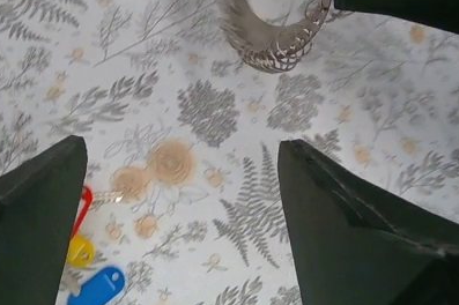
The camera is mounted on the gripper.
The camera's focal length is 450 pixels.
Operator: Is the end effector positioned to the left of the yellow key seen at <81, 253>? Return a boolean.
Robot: False
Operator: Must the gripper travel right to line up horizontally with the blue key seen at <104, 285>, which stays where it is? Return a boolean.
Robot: False
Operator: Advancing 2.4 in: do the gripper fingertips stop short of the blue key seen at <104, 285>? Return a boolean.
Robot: False
